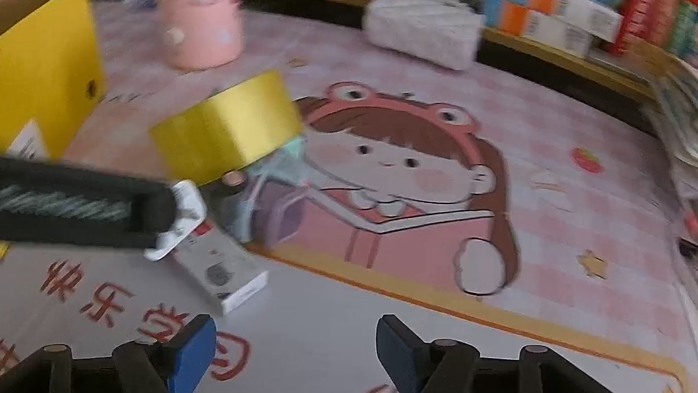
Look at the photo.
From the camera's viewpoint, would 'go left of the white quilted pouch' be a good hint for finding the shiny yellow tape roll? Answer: yes
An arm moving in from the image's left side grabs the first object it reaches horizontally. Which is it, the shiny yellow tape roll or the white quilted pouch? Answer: the shiny yellow tape roll
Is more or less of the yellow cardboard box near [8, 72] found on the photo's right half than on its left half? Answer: less
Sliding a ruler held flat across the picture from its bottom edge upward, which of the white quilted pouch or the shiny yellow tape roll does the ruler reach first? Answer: the shiny yellow tape roll
